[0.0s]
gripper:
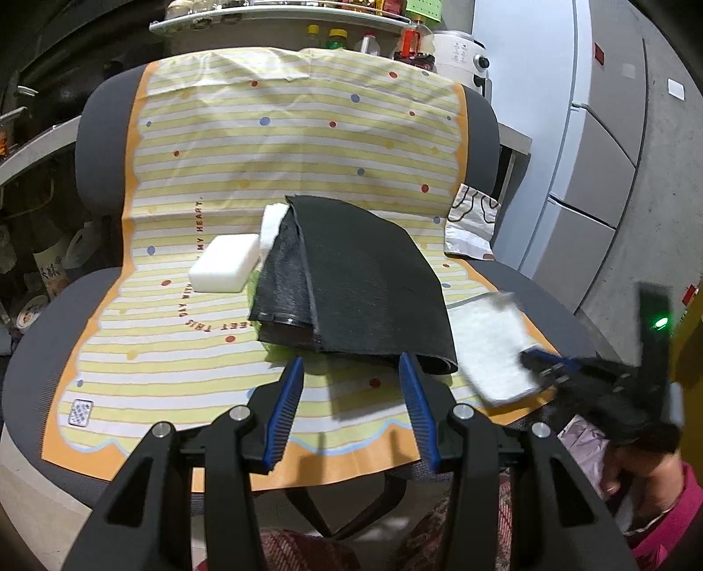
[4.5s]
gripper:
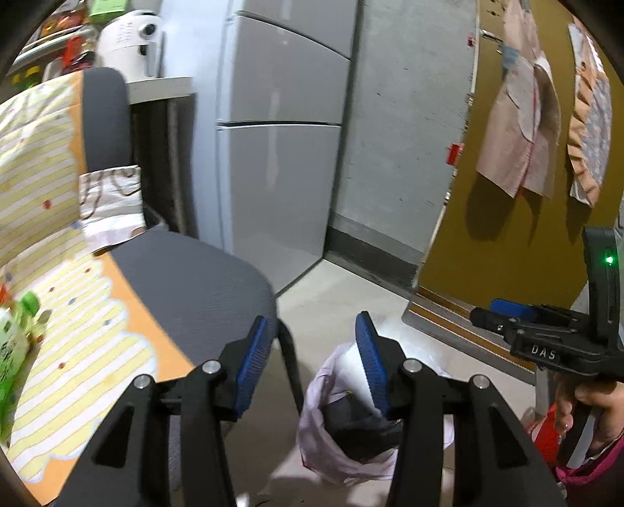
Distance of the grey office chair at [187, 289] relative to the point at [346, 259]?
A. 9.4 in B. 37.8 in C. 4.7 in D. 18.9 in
B
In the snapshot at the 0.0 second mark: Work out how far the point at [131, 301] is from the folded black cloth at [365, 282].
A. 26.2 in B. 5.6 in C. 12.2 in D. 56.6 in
C
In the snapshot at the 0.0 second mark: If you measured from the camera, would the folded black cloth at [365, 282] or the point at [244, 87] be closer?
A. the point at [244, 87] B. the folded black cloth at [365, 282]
B
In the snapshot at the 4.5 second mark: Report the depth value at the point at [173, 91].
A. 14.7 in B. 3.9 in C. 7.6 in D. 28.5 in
A
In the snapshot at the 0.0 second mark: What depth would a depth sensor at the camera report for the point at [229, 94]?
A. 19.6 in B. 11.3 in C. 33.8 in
B
